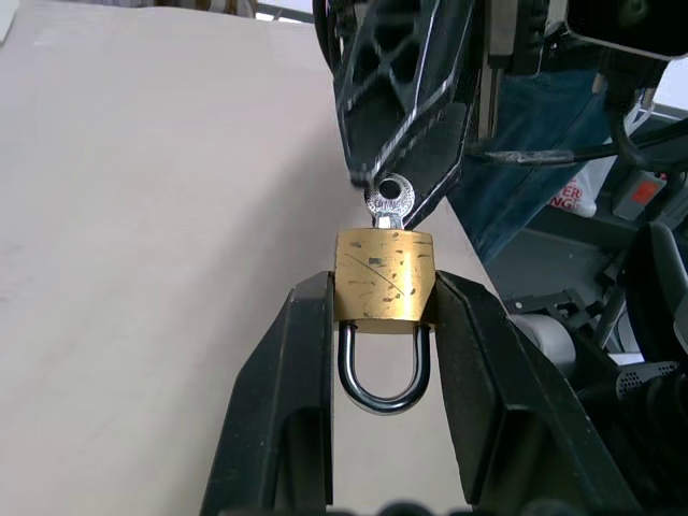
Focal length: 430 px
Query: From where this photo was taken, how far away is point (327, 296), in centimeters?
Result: 8.5 cm.
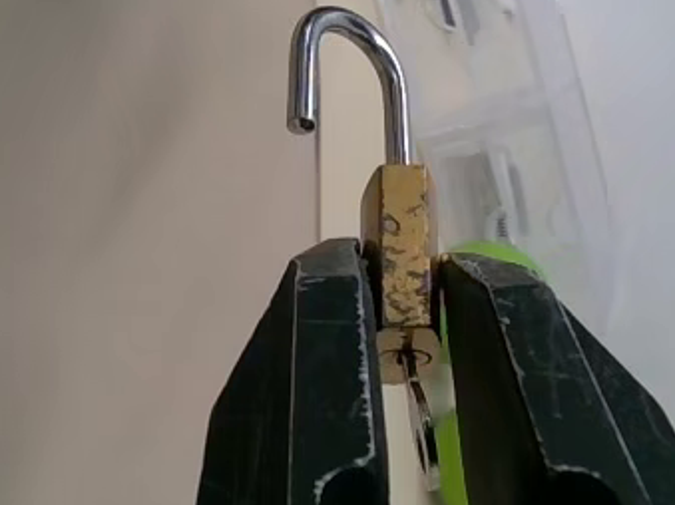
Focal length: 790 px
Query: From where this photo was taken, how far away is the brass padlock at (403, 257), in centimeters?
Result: 9.9 cm.
